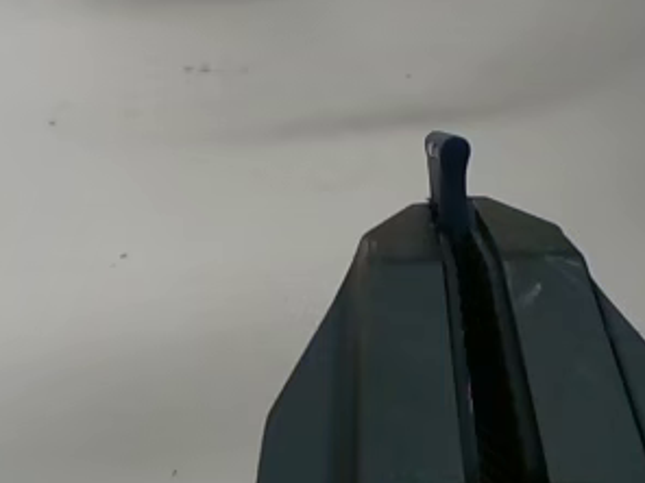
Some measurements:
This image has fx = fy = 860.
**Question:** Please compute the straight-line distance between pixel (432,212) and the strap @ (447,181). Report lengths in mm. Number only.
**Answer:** 4

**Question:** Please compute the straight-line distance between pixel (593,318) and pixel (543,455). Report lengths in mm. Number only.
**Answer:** 14

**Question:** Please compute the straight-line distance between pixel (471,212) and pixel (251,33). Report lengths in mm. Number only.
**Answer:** 196

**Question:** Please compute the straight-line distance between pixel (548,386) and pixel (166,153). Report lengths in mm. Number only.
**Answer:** 196

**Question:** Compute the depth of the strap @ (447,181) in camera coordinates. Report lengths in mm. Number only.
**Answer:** 87

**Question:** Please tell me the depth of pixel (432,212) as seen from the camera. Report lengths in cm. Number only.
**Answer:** 8.9

